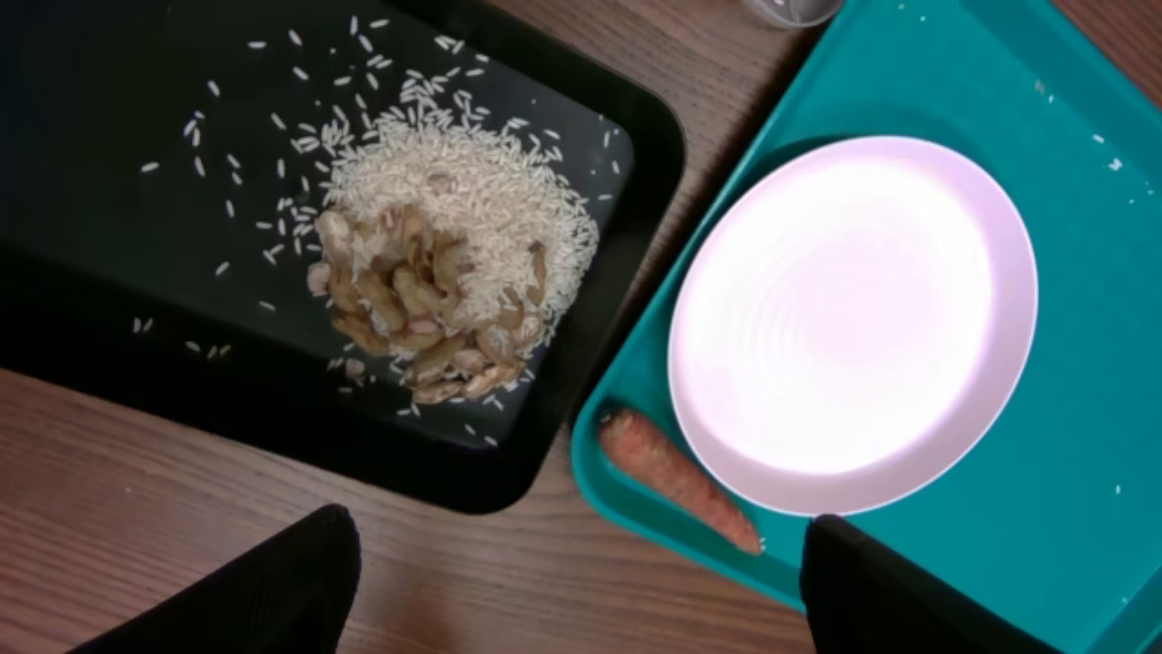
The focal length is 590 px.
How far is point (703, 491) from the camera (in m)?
0.29
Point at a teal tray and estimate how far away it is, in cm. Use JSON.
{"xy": [1090, 453], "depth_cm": 34.3}
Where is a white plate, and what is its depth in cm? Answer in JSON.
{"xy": [854, 318], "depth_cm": 28.8}
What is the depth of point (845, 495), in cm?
31.0
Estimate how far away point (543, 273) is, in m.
0.25
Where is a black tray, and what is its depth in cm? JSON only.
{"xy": [109, 311], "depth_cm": 24.3}
